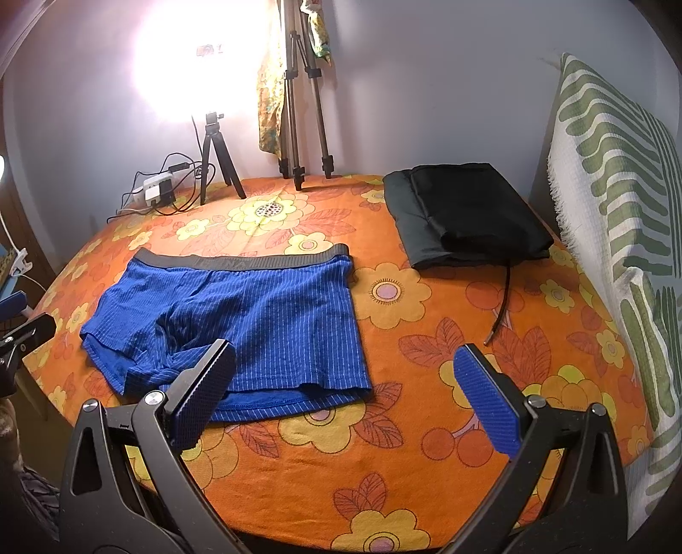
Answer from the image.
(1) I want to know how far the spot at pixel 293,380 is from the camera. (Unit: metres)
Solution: 0.219 m.
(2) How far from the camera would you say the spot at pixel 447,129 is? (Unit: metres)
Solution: 0.498 m.
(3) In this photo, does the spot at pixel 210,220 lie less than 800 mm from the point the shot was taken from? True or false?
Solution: True.
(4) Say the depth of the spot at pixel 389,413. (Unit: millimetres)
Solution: 196 mm.
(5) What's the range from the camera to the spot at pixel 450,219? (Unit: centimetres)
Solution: 33.3 cm.
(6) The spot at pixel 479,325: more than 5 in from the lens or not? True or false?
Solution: True.
